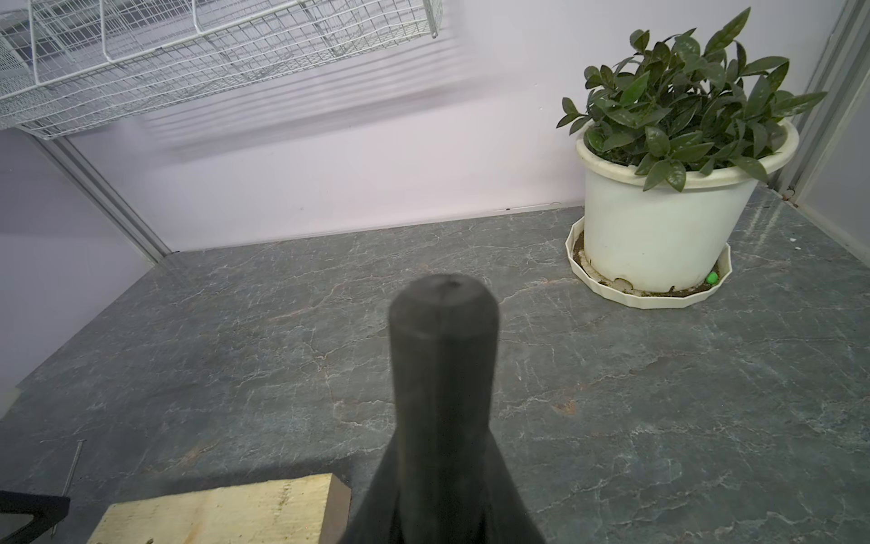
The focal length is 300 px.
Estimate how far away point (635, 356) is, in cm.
29.3
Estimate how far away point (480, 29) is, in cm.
40.4
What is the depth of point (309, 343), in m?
0.40
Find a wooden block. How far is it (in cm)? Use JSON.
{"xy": [279, 511], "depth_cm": 22.7}
